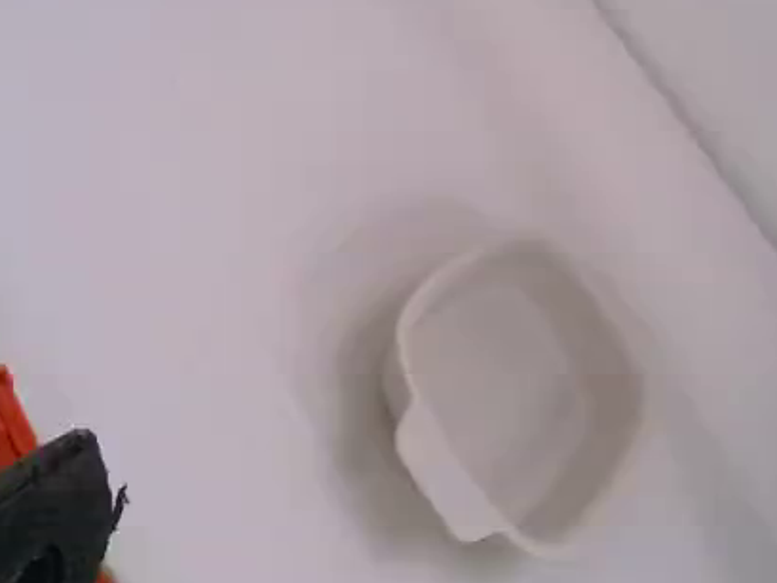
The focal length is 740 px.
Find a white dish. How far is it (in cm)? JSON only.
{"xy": [515, 392], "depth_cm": 42.6}
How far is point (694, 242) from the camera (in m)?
0.757
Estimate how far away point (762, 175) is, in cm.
93.4
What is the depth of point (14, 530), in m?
0.075
